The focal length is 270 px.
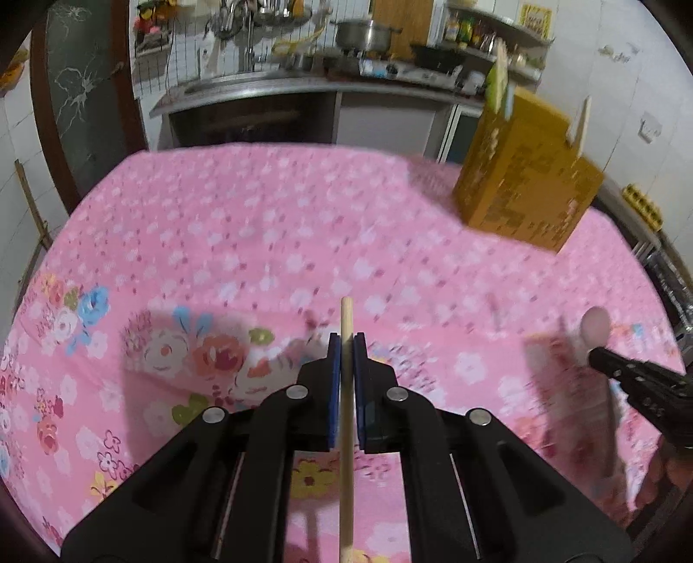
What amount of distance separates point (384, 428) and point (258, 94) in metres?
0.865

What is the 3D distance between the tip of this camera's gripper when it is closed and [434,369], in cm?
7.0

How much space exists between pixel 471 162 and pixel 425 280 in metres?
0.164

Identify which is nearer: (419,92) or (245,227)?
(245,227)

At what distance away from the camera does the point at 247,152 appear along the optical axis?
0.321 m

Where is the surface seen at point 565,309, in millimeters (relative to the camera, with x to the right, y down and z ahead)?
(226, 34, 207)

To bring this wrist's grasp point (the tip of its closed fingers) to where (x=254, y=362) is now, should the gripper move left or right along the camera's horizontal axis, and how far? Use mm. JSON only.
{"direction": "left", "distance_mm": 55}

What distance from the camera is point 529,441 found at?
0.126 meters

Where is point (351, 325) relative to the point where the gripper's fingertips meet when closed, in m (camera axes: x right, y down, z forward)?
(0.003, -0.010, -0.001)

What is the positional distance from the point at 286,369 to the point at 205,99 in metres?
0.793

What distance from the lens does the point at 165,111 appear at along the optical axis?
526 mm

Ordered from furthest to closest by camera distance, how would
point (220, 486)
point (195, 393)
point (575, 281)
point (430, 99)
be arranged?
1. point (430, 99)
2. point (575, 281)
3. point (195, 393)
4. point (220, 486)

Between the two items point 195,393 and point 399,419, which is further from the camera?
point 195,393

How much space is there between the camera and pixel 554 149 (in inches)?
6.94

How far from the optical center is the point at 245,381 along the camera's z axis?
0.140m

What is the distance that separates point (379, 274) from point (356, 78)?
97.3 cm

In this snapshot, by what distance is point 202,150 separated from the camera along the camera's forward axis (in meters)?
0.323

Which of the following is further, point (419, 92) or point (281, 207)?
point (419, 92)

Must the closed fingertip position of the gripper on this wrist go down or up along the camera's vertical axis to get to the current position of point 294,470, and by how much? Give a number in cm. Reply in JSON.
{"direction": "down", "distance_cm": 6.7}

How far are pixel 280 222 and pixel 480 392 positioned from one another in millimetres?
211

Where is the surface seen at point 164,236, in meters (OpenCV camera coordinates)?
(-0.168, -0.037, 0.205)

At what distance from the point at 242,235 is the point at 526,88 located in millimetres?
2055

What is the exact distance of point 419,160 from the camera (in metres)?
0.353

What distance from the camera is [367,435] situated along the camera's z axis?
64mm

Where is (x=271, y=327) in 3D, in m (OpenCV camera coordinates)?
(-0.048, 0.033, 0.166)

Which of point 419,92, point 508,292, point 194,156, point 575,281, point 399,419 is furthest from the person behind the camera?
point 419,92

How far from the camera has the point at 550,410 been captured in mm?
139
